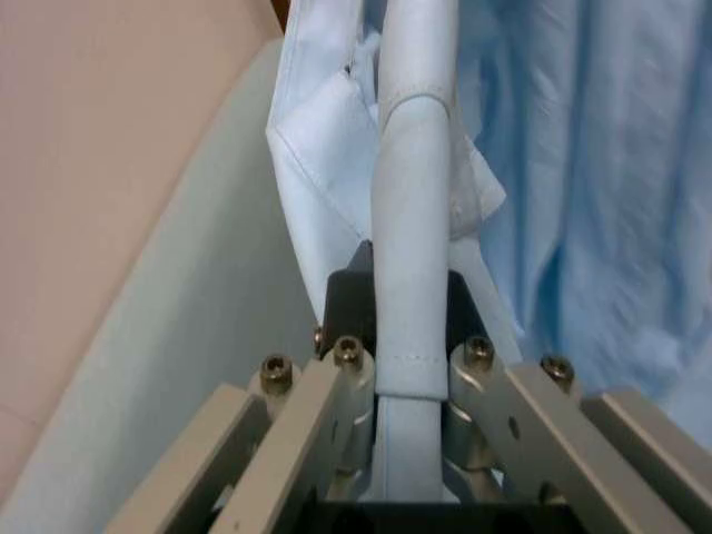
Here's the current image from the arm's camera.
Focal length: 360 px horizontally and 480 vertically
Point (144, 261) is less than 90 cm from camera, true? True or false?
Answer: true
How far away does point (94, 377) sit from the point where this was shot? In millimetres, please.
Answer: approx. 409 mm
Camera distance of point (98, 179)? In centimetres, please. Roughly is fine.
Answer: approx. 45 cm
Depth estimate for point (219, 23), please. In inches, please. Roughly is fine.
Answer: approx. 27 in
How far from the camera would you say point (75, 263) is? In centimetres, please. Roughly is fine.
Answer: approx. 42 cm
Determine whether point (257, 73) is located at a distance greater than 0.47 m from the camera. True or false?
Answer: true
